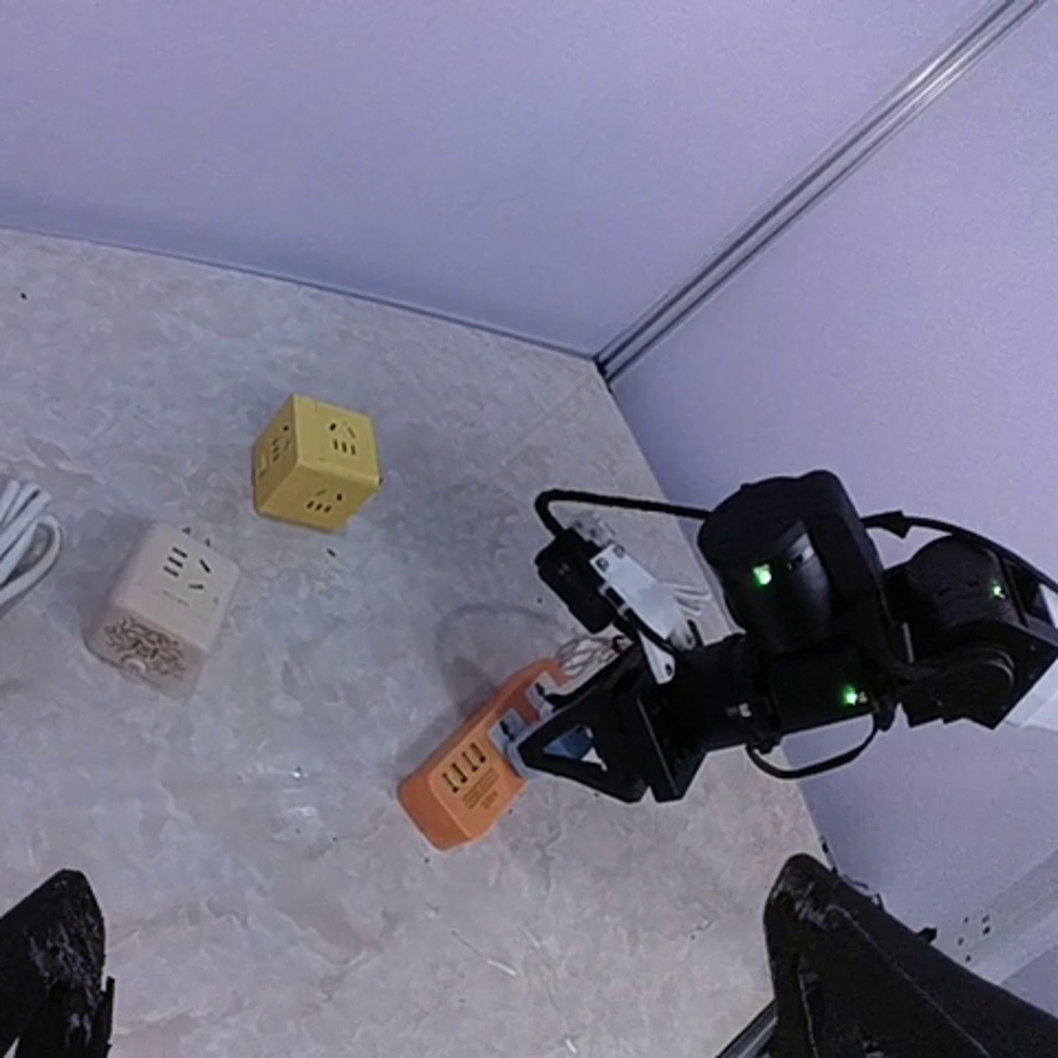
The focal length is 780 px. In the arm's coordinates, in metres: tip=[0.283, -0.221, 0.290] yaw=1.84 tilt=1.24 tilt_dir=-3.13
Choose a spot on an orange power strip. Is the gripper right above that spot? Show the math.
Orange power strip: at (468, 783)
Going straight down, the gripper lands at: (49, 993)
Gap right in the image ≈ 0.210 m
Gap up in the image ≈ 0.147 m
Image right, in the arm's axes = (cos(yaw), sin(yaw)) = (cos(1.84), sin(1.84)) = (-0.266, 0.964)
Image up, in the arm's axes = (-sin(yaw), cos(yaw)) = (-0.964, -0.266)
Move = gap right * image right + gap up * image up = 0.210 * (-0.266, 0.964) + 0.147 * (-0.964, -0.266) = (-0.198, 0.163) m
Goal = tip + move = (0.283, -0.221) + (-0.198, 0.163) = (0.085, -0.058) m
Distance to move = sqrt((-0.198)^2 + 0.163^2) = 0.256 m
Lined up (within 0.02 m)? 0.256 >= 0.02, so no
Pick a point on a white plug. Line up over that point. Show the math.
White plug: at (159, 627)
Going straight down, the gripper lands at: (49, 993)
Gap right in the image ≈ 0.010 m
Gap up in the image ≈ 0.167 m
Image right, in the arm's axes = (cos(yaw), sin(yaw)) = (cos(1.84), sin(1.84)) = (-0.266, 0.964)
Image up, in the arm's axes = (-sin(yaw), cos(yaw)) = (-0.964, -0.266)
Move = gap right * image right + gap up * image up = 0.010 * (-0.266, 0.964) + 0.167 * (-0.964, -0.266) = (-0.164, -0.035) m
Goal = tip + move = (0.283, -0.221) + (-0.164, -0.035) = (0.119, -0.256) m
Distance to move = sqrt((-0.164)^2 + (-0.035)^2) = 0.168 m
Lined up already (within 0.02 m)? 0.168 >= 0.02, so no
